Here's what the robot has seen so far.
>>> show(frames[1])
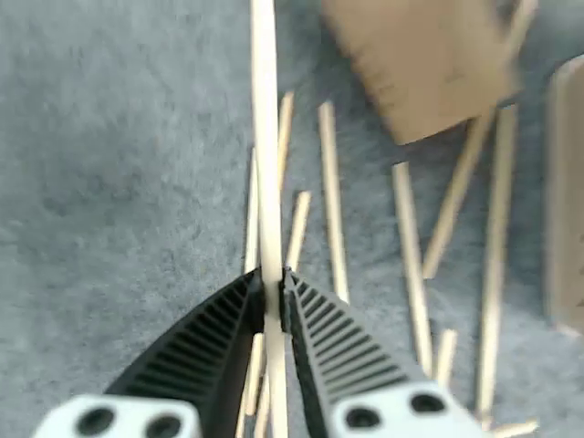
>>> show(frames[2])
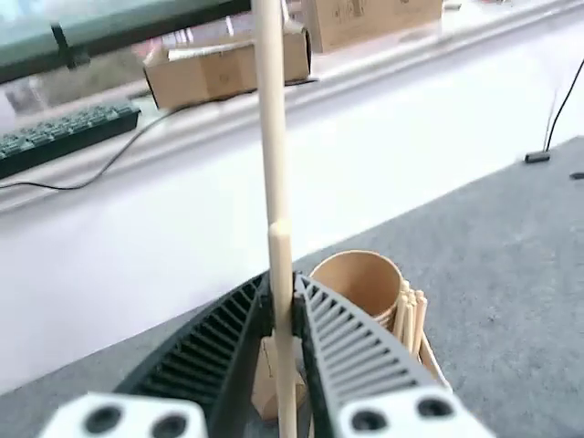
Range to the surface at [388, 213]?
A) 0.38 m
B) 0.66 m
B) 0.66 m

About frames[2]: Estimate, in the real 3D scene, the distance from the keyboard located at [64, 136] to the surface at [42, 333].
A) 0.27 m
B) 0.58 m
A) 0.27 m

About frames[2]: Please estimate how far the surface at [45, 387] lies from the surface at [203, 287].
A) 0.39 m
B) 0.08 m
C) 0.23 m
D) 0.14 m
C) 0.23 m

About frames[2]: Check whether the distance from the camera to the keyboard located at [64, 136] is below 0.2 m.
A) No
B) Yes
A) No

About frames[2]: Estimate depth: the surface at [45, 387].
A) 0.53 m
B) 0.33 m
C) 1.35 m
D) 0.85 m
A) 0.53 m

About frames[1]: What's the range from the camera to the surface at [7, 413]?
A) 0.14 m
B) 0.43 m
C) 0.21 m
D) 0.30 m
D) 0.30 m

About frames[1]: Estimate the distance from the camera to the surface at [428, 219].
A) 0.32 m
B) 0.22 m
B) 0.22 m

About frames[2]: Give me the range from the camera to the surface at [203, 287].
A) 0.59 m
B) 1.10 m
A) 0.59 m

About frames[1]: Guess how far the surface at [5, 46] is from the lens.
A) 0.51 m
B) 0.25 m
B) 0.25 m

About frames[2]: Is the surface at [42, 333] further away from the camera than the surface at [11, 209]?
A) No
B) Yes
B) Yes

